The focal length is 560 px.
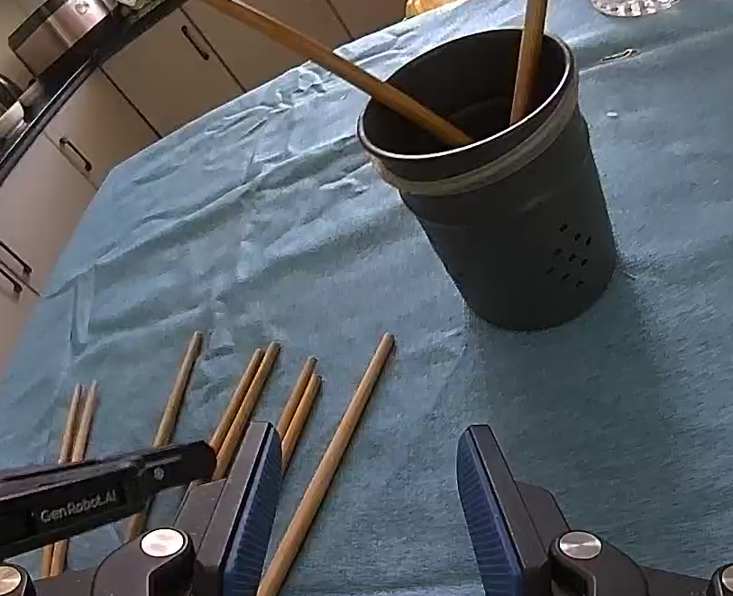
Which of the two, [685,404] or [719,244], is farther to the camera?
[719,244]

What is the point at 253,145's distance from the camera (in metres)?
0.47

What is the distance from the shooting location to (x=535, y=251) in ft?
0.62

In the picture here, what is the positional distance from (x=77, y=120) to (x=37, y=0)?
969 millimetres

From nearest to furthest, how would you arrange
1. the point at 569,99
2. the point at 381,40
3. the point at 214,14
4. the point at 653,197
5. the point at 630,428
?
1. the point at 569,99
2. the point at 630,428
3. the point at 653,197
4. the point at 381,40
5. the point at 214,14

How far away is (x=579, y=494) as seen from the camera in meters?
0.17

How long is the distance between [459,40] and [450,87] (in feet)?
0.07

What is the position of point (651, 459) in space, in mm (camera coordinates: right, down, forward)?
(98, 56, 167)

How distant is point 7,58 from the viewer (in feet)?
5.53

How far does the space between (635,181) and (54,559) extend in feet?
1.25

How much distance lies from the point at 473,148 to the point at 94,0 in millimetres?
1780

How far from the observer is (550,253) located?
0.19m

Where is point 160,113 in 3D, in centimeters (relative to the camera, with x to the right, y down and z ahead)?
(-65.0, -58.4, 160.0)

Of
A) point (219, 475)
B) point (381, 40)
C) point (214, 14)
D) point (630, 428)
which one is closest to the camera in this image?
point (630, 428)

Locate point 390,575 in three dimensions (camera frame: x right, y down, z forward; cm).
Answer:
(0.9, 10.3, 18.7)

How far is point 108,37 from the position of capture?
1457 millimetres

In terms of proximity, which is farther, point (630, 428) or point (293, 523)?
point (293, 523)

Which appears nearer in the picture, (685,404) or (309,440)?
(685,404)

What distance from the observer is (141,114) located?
5.243ft

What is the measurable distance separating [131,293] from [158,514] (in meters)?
0.21

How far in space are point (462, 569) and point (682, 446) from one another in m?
0.09

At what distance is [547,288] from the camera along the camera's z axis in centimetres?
20.3

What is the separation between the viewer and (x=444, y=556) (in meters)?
0.18
